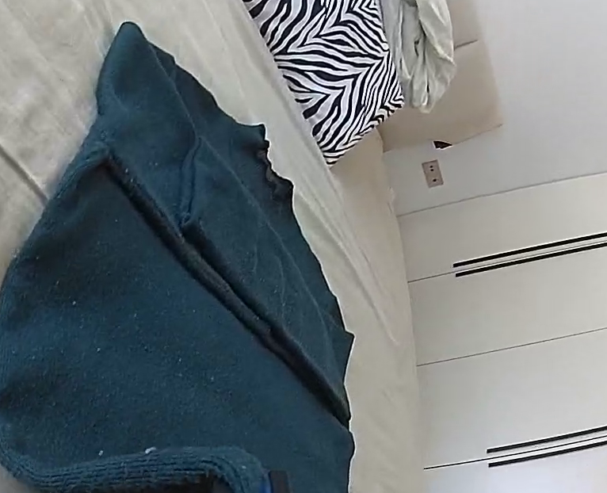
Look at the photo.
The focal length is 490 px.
Query: How far from the camera would you say point [64, 3] is (metres)?
Result: 0.28
Query: Estimate the distance between the camera and point [85, 300]. Measure in metres.
Result: 0.24
Query: Checking: how far is point [412, 265] from my camera right now (metres)?
Result: 2.61
Query: Looking at this photo, what's the depth of point [472, 258] (metres)?
Result: 2.49
